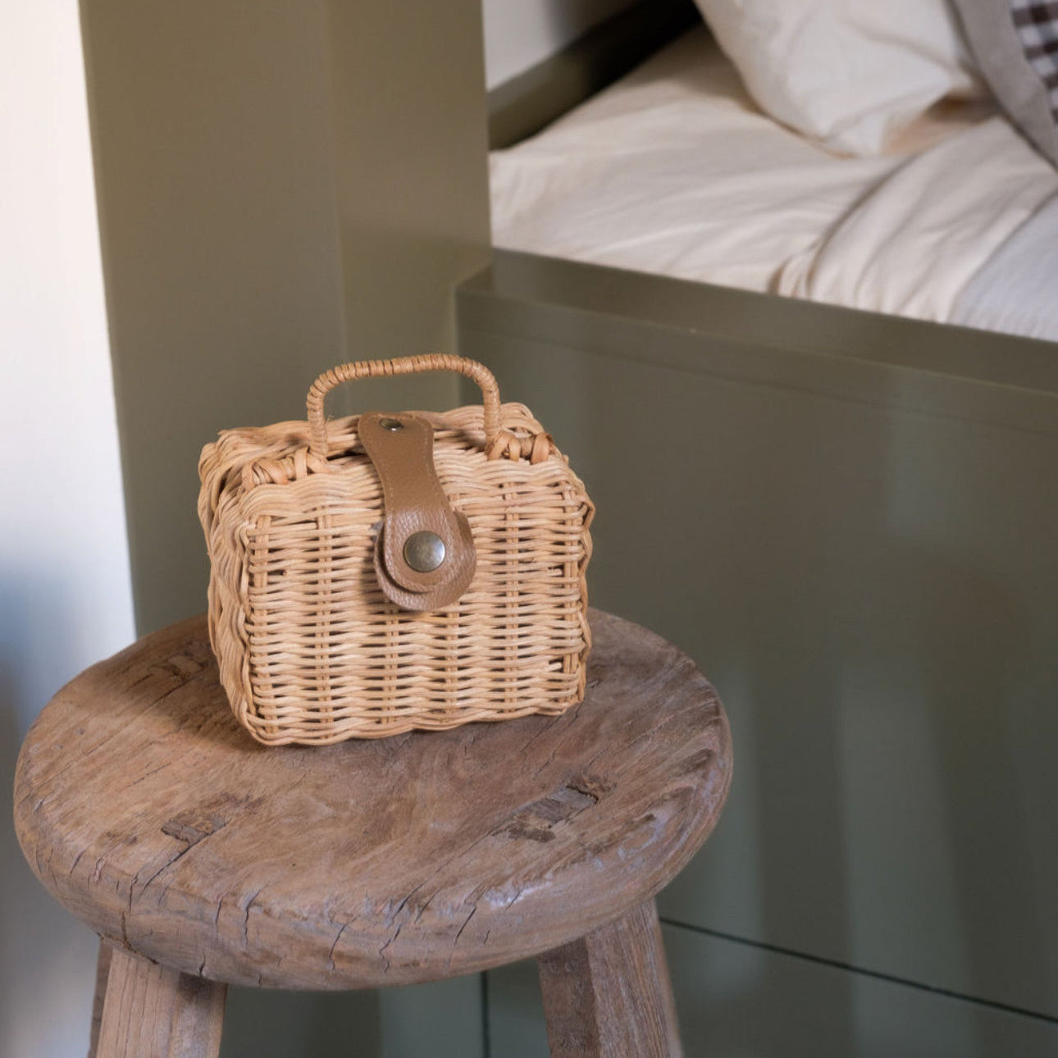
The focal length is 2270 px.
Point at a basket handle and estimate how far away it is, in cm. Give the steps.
Pixel: (398, 368)
Endpoints: (307, 398), (495, 379)
Size in the image = √((495 − 307)² + (398 − 379)²) = 189 px
True size ≈ 8.4 cm
Depth = focal length × true size ÷ size in the image = 2270 × 8.4 ÷ 189 = 100.9 cm
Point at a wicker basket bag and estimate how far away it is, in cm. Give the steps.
Pixel: (396, 565)
Endpoints: (212, 581), (590, 553)
Size in the image = √((590 − 212)² + (581 − 553)²) = 379 px
True size ≈ 16.7 cm
Depth = focal length × true size ÷ size in the image = 2270 × 16.7 ÷ 379 = 100.0 cm
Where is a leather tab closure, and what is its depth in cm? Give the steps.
Pixel: (416, 517)
Endpoints: (390, 416), (437, 608)
Size in the image = √((437 − 390)² + (608 − 416)²) = 198 px
True size ≈ 8.5 cm
Depth = focal length × true size ÷ size in the image = 2270 × 8.5 ÷ 198 = 97.4 cm
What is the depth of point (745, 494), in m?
1.286
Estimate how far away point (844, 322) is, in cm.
125.6
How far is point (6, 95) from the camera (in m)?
1.182
